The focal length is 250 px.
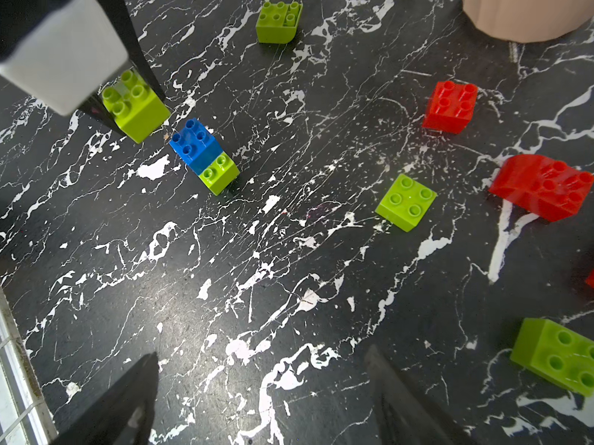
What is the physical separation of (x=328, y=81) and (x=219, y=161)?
0.148 metres

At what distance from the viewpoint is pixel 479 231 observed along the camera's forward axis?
224 millimetres

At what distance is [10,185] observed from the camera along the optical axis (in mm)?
277

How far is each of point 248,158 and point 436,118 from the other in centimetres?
17.4

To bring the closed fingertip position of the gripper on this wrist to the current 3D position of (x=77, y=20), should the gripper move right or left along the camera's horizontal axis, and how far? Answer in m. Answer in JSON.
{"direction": "left", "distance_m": 0.045}

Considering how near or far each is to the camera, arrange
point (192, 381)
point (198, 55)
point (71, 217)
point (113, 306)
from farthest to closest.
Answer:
point (198, 55) > point (71, 217) > point (113, 306) > point (192, 381)

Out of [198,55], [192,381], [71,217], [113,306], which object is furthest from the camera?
[198,55]

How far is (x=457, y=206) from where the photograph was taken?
231 mm

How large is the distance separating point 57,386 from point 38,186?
0.220m

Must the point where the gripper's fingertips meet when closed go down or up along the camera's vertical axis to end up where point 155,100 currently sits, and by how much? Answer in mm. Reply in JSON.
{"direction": "up", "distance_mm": 123}

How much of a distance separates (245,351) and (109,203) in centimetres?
21.4

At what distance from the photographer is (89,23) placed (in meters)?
0.061

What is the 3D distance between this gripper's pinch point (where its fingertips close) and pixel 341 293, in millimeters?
133

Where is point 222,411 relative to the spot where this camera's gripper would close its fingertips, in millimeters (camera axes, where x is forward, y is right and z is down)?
(106, -50, 95)

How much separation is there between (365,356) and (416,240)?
3.88 inches

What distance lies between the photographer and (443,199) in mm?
233

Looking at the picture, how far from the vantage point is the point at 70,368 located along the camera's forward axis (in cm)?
21.5

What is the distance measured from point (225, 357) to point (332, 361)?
9.1 cm

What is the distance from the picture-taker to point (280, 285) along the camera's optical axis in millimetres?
223

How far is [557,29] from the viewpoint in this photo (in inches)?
9.73

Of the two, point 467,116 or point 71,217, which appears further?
point 71,217

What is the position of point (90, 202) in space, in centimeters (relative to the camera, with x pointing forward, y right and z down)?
(26.1, -23.9, -2.2)

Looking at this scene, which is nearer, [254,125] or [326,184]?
[326,184]

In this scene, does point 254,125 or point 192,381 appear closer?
point 192,381

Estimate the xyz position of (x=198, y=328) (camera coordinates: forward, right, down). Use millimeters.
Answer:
(218, -90, 91)

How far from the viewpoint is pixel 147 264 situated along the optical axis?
23.7 centimetres

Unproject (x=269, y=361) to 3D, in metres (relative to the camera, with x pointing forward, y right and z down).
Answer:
(0.207, -0.024, 0.109)
